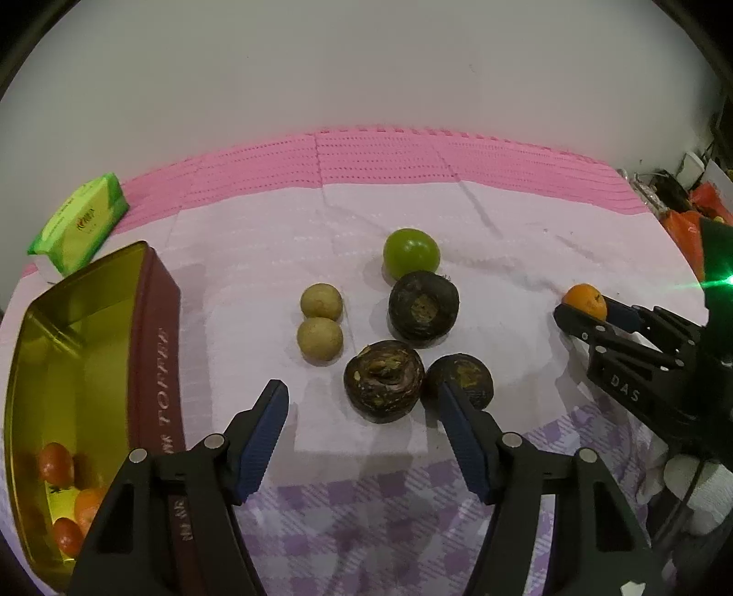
Would nudging the camera rightward bring the gold tin at (151, 321) closer to the middle of the view?
No
From the viewpoint of someone facing the lens, which side is the dark wrinkled fruit at (384, 380) on when compared to the mandarin at (584, 298), left or right?
Right
If you stood behind the lens, would the green round fruit at (411, 253) be on your right compared to the mandarin at (584, 298)?
No
